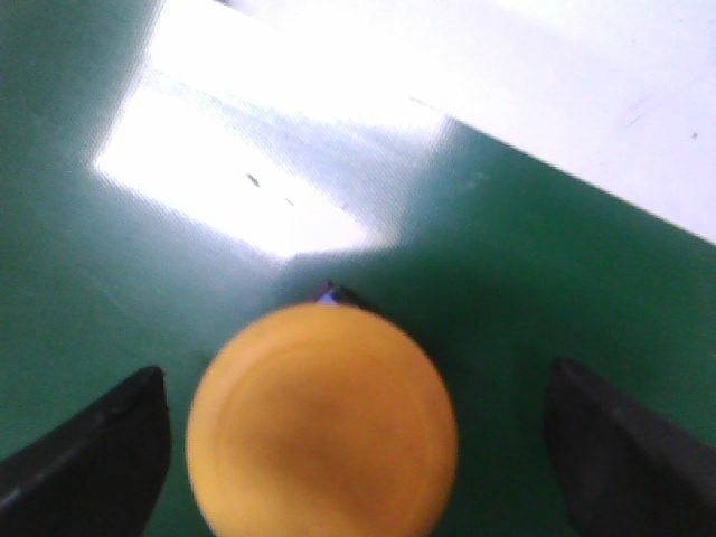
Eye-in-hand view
* **the yellow button near column 321, row 421 depth estimate (inches):** 4
